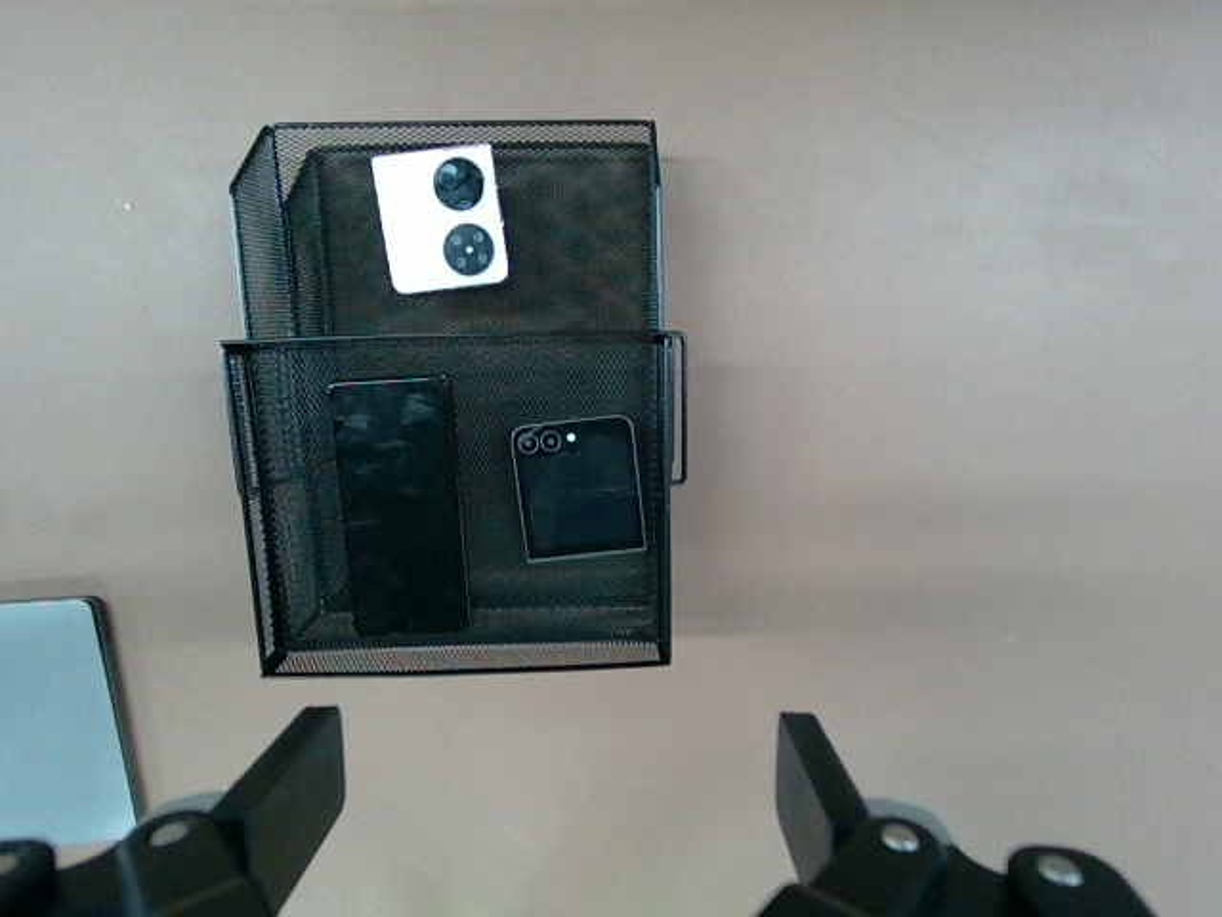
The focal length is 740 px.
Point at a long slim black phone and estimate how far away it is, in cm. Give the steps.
Position in the image: (396, 457)
Edge pixels: (389, 380), (409, 630)
Apparent size = √((409 - 389)² + (630 - 380)²) = 251 px
Actual size ≈ 15.3 cm
Distance = focal length × actual size / apparent size = 740 × 15.3 / 251 = 45.1 cm
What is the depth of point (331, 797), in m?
0.142
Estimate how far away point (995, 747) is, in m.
0.630
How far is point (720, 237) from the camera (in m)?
0.547
